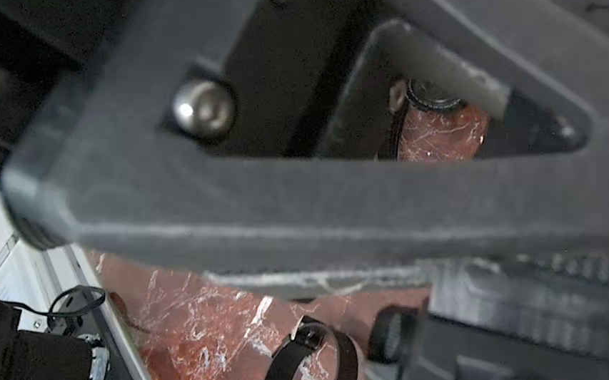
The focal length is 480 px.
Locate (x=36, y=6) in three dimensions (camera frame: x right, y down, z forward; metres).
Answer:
(-0.032, -0.022, 0.072)

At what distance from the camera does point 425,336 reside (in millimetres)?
62

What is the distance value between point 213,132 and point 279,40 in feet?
0.053

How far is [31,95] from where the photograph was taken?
81 millimetres

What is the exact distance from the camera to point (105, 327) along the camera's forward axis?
50.9cm

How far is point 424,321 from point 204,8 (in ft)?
0.163

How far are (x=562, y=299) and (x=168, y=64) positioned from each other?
5.8 cm

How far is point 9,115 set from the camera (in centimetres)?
8.1

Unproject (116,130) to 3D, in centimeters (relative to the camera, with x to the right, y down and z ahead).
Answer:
(-2.2, -0.7, 6.9)

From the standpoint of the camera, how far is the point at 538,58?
56 mm

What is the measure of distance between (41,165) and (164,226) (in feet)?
0.065

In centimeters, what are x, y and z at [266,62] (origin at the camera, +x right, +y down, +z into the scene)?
(-0.5, -1.7, 7.4)

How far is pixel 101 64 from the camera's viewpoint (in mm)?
74

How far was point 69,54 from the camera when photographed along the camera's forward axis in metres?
0.076

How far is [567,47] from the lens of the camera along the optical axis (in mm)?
55

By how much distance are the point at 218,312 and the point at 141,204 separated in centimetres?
36.5

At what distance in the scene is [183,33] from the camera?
71 mm
